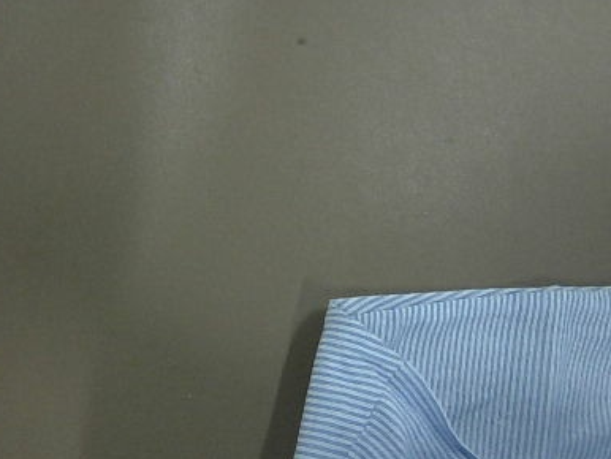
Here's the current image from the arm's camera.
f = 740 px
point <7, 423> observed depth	0.219 m
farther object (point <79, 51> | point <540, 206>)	point <540, 206>
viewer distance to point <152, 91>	0.261 m
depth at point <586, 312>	0.293 m
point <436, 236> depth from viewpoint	0.286 m
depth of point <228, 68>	0.274 m
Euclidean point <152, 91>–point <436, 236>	0.119 m
